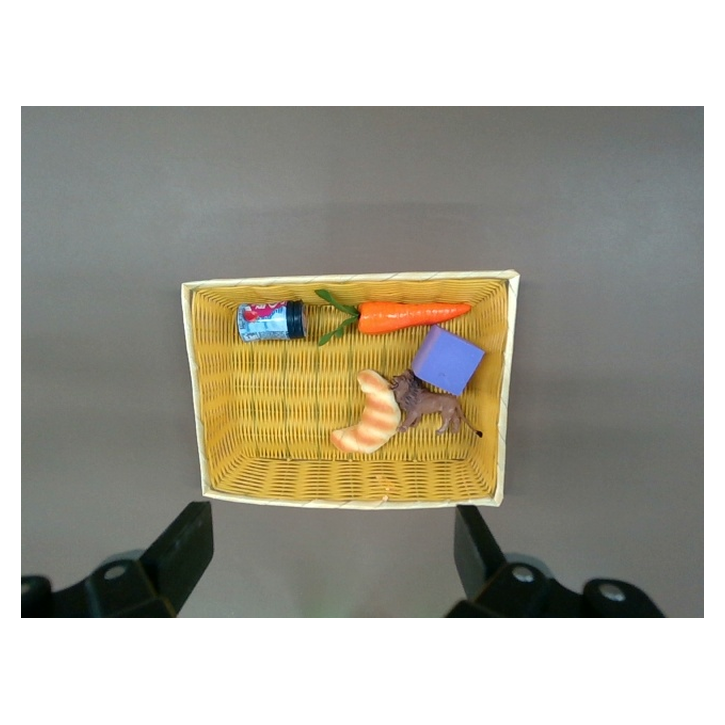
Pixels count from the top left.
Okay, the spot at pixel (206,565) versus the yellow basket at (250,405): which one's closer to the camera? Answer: The spot at pixel (206,565)
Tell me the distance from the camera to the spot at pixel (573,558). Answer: 59.1 cm
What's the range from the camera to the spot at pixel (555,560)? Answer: 59.3 cm
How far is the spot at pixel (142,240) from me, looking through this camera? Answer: 53.9 cm
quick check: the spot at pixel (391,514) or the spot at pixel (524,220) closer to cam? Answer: The spot at pixel (524,220)
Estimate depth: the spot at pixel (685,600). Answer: 59.2 cm
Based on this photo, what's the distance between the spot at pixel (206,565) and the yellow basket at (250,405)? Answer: 43.8 cm
